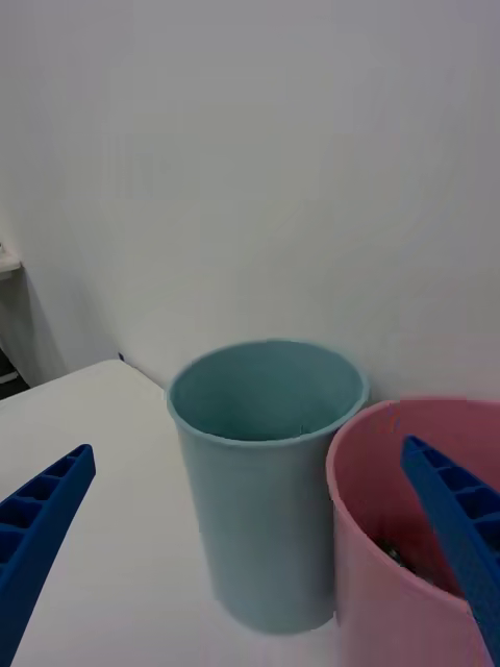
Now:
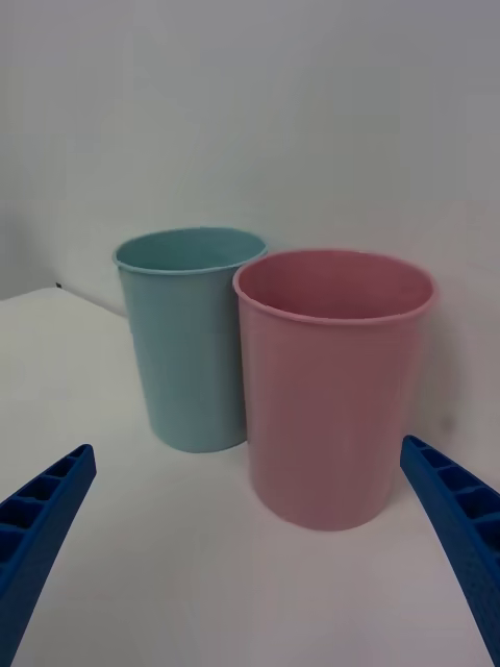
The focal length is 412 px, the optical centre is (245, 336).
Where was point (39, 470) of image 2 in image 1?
[80, 644]
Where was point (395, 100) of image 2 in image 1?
out of view
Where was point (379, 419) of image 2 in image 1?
out of view
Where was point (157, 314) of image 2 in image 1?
[223, 484]
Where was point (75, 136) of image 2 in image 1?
[135, 215]
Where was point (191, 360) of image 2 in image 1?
[266, 536]
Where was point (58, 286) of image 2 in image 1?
[120, 357]
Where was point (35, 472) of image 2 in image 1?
[76, 647]
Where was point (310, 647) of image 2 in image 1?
out of view
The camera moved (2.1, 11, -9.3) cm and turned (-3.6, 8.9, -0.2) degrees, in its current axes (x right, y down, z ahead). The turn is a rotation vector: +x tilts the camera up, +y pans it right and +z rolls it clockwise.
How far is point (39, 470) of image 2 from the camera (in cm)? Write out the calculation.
In image 1: (80, 644)
Lens distortion: too large to triangulate
Estimated depth ≈ 45.1 cm
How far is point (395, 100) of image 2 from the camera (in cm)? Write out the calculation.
In image 1: out of view, so can't triangulate
Estimated depth ≈ 34.3 cm
